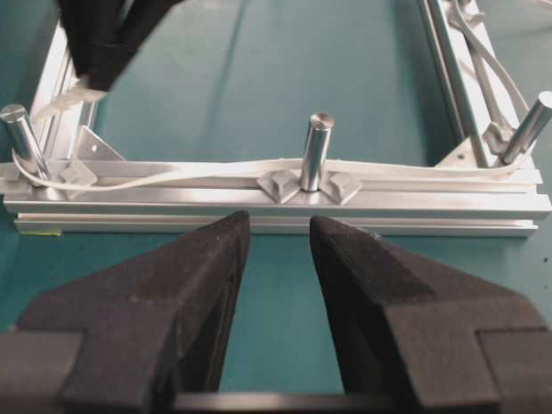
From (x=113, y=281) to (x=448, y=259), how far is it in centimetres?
27.8

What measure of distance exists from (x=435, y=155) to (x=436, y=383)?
12.96 inches

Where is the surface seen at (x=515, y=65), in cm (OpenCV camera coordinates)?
(18.3, -10.9, 43.4)

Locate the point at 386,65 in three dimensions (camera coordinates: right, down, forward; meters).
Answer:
(0.083, -0.106, 0.423)

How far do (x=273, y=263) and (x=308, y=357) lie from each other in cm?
5.7

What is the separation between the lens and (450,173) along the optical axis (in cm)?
33.1

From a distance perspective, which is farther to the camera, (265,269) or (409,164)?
(409,164)

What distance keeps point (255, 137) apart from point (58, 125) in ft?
0.404

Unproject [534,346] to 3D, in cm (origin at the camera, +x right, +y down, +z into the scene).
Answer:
(3.1, 1.7, 6.9)

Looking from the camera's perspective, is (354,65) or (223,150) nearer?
(223,150)

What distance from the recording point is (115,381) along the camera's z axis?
0.209 ft

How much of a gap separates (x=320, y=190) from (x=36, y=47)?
242 millimetres

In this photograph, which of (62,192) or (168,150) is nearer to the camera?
(62,192)

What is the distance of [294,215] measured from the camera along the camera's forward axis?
32.2 centimetres

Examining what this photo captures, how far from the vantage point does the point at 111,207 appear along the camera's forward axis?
30.8 centimetres

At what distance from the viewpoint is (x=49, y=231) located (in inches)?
12.55

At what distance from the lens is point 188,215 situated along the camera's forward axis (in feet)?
1.053

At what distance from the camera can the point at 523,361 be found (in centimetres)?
6.7

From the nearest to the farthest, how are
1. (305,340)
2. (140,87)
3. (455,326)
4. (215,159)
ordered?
(455,326) → (305,340) → (215,159) → (140,87)

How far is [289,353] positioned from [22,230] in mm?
165

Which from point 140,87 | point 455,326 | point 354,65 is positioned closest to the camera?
point 455,326

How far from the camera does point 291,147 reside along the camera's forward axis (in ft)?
1.218

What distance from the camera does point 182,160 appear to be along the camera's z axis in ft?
1.176
